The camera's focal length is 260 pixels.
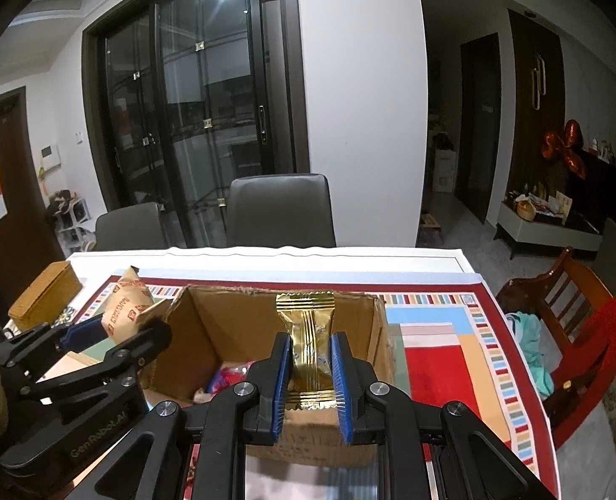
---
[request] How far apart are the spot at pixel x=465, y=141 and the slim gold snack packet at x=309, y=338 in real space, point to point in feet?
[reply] 11.3
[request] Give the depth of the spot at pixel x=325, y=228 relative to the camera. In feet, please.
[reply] 2.9
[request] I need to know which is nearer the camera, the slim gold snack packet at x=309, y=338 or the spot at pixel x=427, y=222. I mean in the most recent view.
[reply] slim gold snack packet at x=309, y=338
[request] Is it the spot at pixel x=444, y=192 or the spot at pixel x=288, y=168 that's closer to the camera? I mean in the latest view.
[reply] spot at pixel x=288, y=168
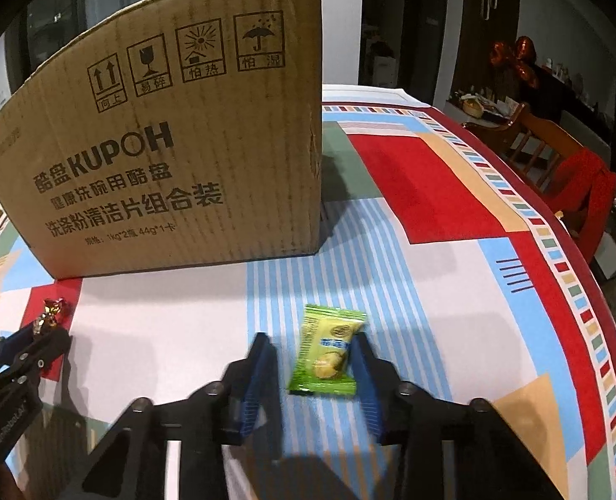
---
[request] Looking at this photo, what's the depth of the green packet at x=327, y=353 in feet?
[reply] 0.4
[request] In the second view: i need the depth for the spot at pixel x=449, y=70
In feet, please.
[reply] 5.5
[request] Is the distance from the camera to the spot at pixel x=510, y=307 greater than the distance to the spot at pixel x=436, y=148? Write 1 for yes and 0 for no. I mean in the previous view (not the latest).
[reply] 0
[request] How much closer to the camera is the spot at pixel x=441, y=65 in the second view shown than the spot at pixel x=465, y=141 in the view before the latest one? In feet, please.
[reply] 2.7
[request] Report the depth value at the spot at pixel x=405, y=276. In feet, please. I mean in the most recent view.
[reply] 0.5
